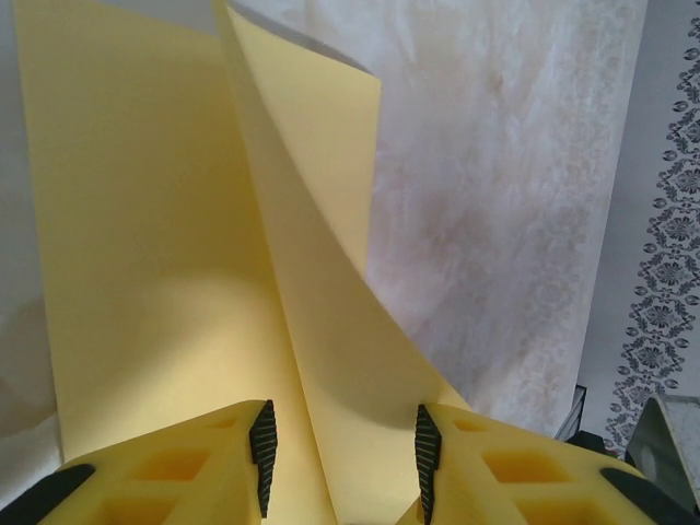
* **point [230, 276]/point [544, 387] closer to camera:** point [230, 276]
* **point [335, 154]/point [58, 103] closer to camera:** point [58, 103]
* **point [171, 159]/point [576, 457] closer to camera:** point [576, 457]
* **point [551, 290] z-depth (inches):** 14.9
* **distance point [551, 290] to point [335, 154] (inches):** 12.3
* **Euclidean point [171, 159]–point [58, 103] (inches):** 0.9
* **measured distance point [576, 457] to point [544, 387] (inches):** 16.0
